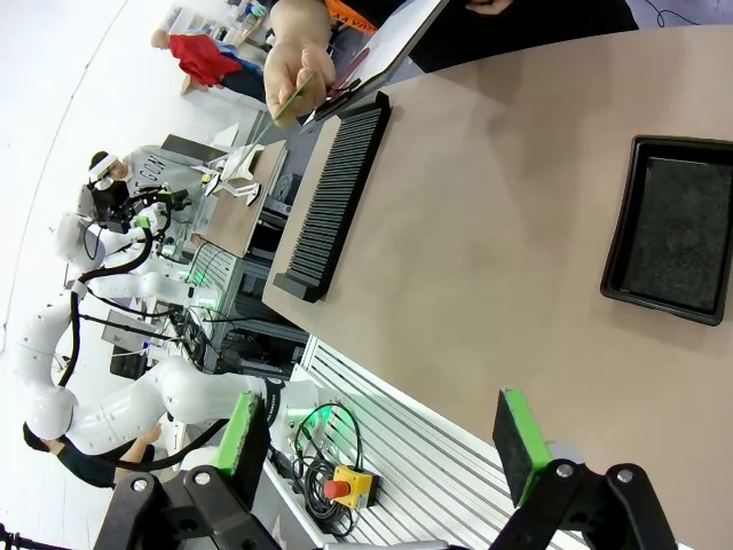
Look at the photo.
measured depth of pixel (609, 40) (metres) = 0.45
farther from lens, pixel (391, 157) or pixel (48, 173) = pixel (48, 173)
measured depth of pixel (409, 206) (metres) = 0.72
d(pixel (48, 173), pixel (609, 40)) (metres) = 4.98
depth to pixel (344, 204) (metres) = 0.86
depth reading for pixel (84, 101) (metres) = 3.52
